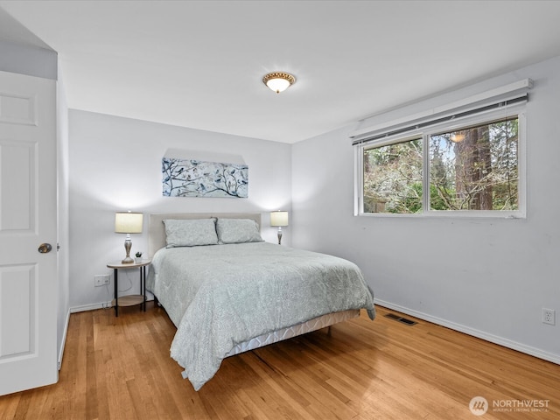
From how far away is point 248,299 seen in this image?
2068 millimetres

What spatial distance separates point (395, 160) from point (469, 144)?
0.83 meters

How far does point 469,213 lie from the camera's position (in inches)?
112

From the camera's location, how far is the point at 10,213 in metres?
1.92

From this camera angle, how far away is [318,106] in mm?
3361

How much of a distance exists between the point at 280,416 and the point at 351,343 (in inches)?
44.4

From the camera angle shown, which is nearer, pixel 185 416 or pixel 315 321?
pixel 185 416

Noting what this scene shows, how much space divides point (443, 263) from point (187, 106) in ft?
10.5

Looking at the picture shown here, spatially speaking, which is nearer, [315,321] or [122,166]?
[315,321]

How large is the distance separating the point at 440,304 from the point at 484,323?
0.40 meters

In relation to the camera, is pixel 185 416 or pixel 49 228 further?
pixel 49 228

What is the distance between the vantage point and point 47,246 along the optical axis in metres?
1.99

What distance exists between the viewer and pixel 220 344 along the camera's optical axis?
1.87 metres

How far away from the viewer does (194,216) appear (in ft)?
13.6

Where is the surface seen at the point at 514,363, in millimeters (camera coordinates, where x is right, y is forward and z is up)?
(1797, 2266, -1175)

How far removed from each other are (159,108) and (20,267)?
7.06 ft

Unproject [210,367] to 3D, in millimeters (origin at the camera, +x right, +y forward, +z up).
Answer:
(-431, 1835, -978)

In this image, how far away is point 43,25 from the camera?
191 centimetres

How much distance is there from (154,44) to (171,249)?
7.10ft

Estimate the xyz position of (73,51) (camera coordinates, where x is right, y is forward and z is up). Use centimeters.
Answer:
(-155, 221, 119)

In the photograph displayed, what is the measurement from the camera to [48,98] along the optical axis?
6.55 ft

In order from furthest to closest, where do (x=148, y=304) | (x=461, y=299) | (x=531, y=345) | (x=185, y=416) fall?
(x=148, y=304) > (x=461, y=299) > (x=531, y=345) > (x=185, y=416)

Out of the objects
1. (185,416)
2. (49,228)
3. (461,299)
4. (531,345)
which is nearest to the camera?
(185,416)
